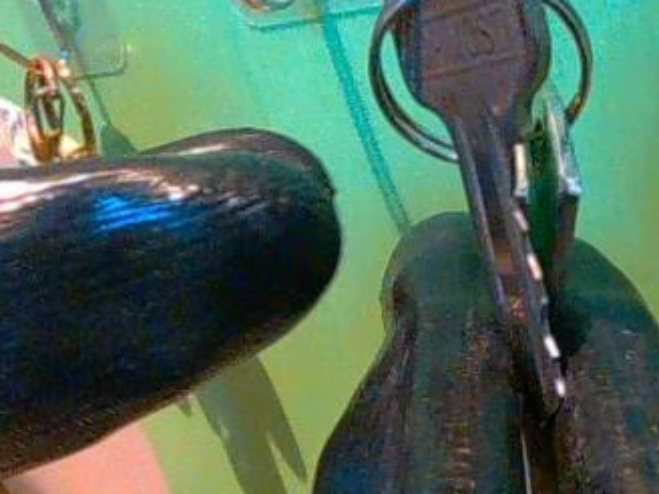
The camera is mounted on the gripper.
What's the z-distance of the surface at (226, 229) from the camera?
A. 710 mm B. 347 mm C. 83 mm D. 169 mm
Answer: C
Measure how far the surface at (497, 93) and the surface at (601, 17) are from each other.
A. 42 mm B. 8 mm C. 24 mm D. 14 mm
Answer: A
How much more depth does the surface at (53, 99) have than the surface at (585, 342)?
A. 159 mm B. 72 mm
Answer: A
